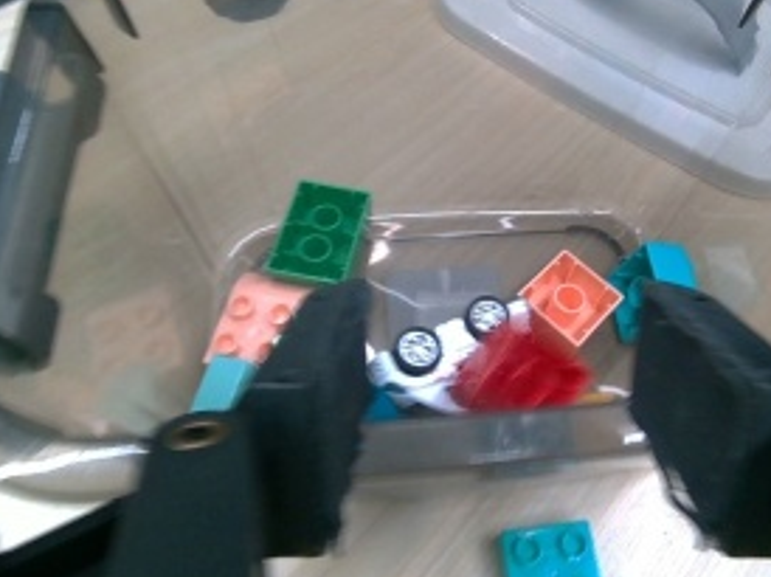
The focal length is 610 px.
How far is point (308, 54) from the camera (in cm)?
34.3
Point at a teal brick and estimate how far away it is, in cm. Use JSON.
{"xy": [552, 575], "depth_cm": 20.6}
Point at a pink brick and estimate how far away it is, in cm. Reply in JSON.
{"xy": [254, 313], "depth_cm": 23.8}
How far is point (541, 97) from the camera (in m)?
0.339
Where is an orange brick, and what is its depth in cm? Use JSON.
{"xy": [569, 296], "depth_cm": 25.1}
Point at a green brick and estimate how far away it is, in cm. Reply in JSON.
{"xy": [319, 229], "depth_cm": 25.6}
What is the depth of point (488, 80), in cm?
34.2
